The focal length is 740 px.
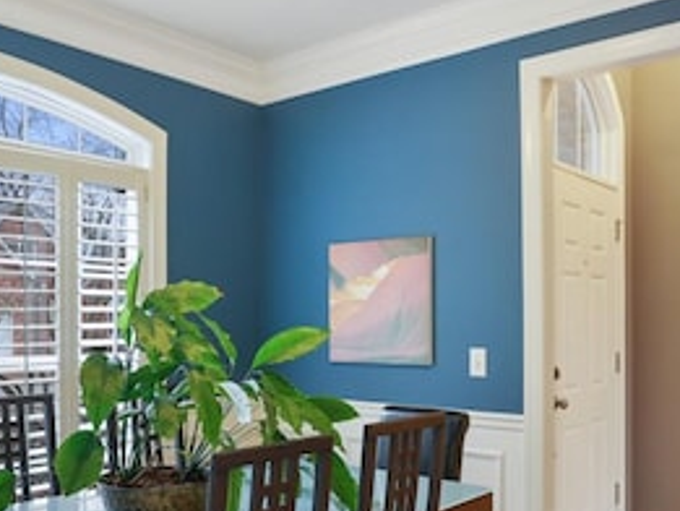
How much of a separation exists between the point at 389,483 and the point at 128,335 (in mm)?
872

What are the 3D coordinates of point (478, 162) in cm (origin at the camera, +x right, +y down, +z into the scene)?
(66, -42, 363)

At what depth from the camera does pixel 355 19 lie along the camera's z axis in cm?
384

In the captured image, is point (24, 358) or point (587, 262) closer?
point (24, 358)

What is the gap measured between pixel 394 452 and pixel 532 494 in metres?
1.49

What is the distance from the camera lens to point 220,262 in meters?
4.27

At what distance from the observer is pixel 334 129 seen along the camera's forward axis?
4217 mm

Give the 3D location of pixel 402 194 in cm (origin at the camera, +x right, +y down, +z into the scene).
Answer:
(32, -30, 390)

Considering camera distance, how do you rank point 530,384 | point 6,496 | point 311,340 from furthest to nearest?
point 530,384
point 311,340
point 6,496

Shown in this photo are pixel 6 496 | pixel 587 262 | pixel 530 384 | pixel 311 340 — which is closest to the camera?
pixel 6 496

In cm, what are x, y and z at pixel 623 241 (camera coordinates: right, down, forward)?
(171, -7, 452)

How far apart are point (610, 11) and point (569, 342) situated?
154 cm

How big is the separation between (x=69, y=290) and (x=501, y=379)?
81.9 inches

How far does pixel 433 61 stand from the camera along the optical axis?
3.82 metres

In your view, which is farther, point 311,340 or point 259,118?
point 259,118

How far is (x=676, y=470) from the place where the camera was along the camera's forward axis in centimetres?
434

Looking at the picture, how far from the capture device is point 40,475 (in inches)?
116

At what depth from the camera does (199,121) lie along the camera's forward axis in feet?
13.9

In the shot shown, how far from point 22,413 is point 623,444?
3.41m

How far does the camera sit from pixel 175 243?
4025 millimetres

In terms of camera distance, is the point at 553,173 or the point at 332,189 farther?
the point at 332,189

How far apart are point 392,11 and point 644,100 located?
189cm

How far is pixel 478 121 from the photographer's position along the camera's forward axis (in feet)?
11.9
